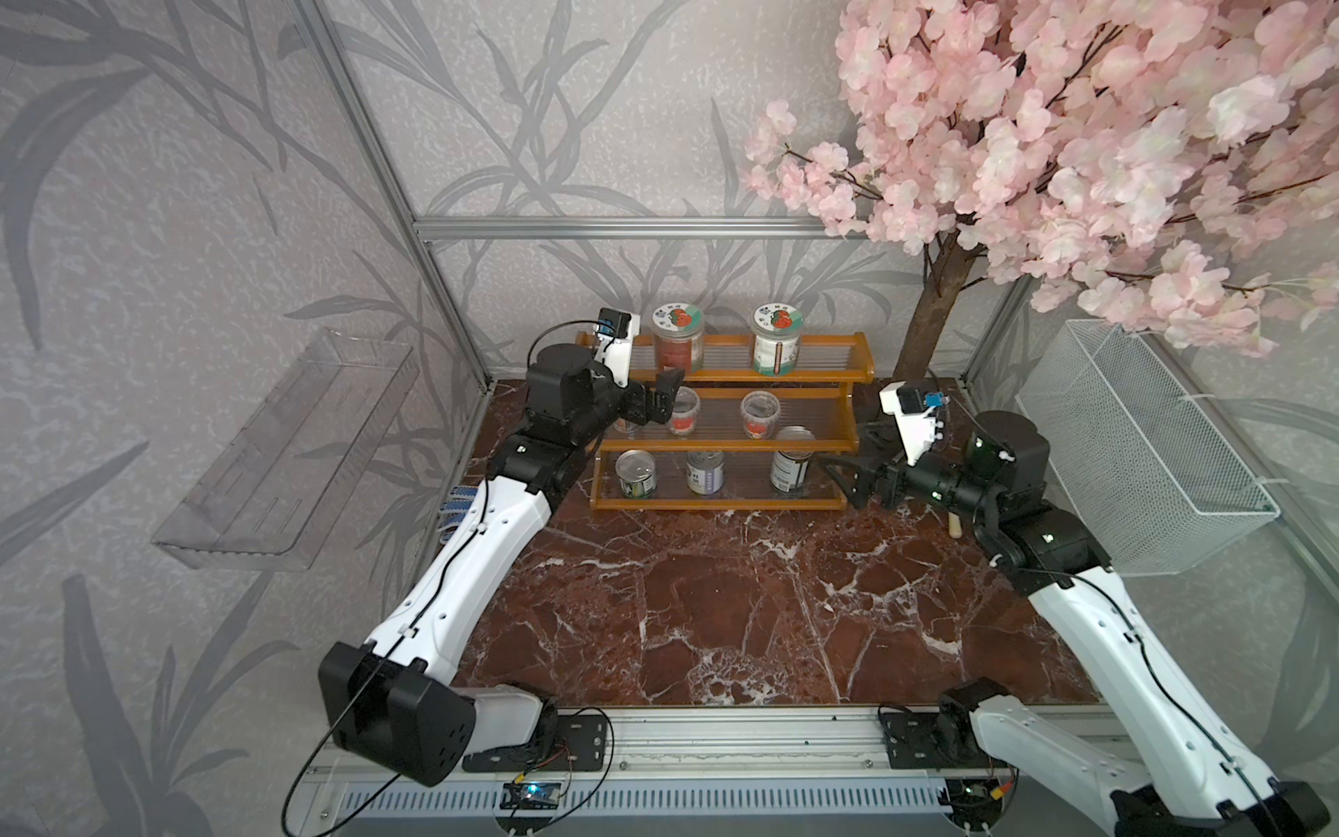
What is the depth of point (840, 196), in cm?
61.6
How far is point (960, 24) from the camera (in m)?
0.523
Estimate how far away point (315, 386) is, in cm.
75.0
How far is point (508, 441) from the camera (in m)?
0.542
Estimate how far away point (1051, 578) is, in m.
0.460
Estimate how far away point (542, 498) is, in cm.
51.1
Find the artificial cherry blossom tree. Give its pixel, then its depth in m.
(1174, 167), 0.598 m
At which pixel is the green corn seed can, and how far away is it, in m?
(634, 468), 0.974 m
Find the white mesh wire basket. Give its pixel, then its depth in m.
(1152, 471), 0.630 m
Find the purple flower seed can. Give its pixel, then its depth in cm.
(705, 469), 95.7 cm
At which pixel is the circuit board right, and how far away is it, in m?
(980, 798), 0.738 m
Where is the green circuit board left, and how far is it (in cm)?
(520, 794), 71.1 cm
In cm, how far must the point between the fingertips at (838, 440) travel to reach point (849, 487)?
7.7
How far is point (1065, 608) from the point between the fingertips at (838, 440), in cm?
29.7
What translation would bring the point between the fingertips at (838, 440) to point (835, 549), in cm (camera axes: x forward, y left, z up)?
27.8, -6.6, -21.3
